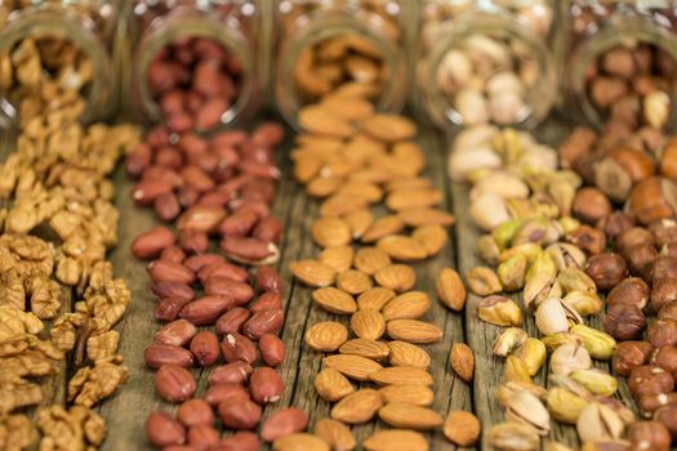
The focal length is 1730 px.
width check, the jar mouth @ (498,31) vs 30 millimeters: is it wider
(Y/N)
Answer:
Y
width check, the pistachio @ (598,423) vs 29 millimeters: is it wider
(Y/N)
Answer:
N
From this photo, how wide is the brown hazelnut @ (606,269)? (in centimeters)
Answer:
about 1.4 centimeters
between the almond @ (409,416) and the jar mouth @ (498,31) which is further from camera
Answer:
the jar mouth
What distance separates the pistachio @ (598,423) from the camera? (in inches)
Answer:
about 22.6 inches
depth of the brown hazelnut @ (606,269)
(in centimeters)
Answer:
about 65.0 centimeters
